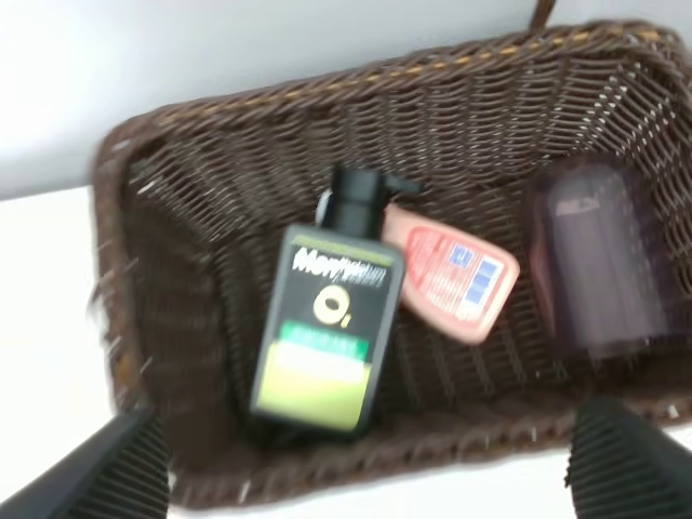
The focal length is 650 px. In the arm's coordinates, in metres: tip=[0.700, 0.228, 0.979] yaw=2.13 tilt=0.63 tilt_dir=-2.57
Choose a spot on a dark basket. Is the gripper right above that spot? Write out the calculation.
Dark basket: at (202, 181)
Spot straight below the gripper: (362, 419)
Error right in the picture: about -0.084 m
Error up in the picture: about 0.127 m
Picture right, in the arm's axes = (cos(yaw), sin(yaw)) = (cos(2.13), sin(2.13)) = (-0.531, 0.848)
Picture up, in the arm's axes = (-sin(yaw), cos(yaw)) = (-0.848, -0.531)
Move = error right * picture right + error up * picture up = -0.084 * (-0.531, 0.848) + 0.127 * (-0.848, -0.531) = (-0.063, -0.139) m
Target = tip + move = (0.700, 0.228) + (-0.063, -0.139) = (0.637, 0.089) m
Length of the move = sqrt((-0.063)^2 + (-0.139)^2) = 0.153 m
Lined up (within 0.02 m)? 0.153 >= 0.02, so no
